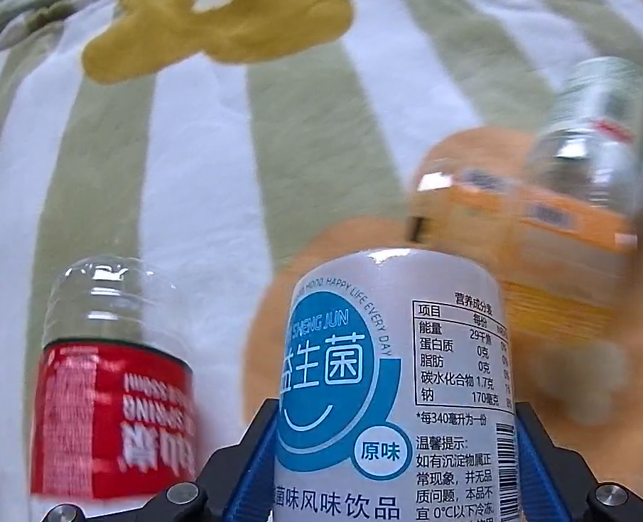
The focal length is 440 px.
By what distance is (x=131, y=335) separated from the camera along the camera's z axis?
0.135 meters

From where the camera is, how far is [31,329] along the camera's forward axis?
0.631 feet

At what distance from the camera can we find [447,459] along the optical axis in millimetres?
77

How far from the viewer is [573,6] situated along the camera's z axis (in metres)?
0.315

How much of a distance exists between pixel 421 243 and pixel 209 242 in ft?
0.363

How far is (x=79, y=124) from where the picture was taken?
0.271 meters

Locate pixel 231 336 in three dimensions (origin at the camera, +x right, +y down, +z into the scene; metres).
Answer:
(-0.039, 0.032, 0.186)

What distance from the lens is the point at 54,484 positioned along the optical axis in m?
0.102

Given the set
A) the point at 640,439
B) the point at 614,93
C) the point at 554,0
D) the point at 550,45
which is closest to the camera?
the point at 640,439

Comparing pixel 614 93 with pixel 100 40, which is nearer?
pixel 614 93

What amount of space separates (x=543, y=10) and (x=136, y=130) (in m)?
0.353

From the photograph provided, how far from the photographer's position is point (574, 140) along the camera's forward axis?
0.166 meters

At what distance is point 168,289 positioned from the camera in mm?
201

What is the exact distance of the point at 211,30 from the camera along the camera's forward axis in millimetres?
324

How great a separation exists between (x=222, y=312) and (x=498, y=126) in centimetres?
19.4

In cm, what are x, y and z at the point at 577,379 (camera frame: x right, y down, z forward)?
(10.8, 5.0, 15.9)

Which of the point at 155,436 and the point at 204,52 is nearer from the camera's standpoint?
the point at 155,436

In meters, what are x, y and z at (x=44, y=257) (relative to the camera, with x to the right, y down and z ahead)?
(-0.160, -0.006, 0.215)

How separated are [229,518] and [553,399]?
14.3 cm

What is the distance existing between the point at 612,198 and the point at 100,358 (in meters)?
0.203

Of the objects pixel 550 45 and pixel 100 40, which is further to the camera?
pixel 100 40

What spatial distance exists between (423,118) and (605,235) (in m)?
0.148

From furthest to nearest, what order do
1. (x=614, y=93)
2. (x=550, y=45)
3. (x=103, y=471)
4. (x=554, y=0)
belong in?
(x=554, y=0), (x=550, y=45), (x=614, y=93), (x=103, y=471)
